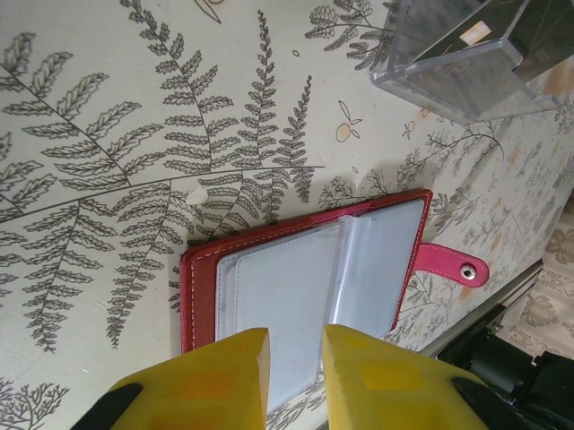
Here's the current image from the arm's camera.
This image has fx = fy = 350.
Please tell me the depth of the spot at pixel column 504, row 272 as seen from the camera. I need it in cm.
45.5 centimetres.
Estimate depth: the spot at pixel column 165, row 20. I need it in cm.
8.6 centimetres.
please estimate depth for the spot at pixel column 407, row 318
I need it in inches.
10.9 inches.
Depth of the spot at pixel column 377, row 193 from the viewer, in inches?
7.1 inches.
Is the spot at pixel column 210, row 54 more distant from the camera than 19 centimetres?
Nope.
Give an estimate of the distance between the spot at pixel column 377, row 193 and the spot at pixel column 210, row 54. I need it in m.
0.112 metres.
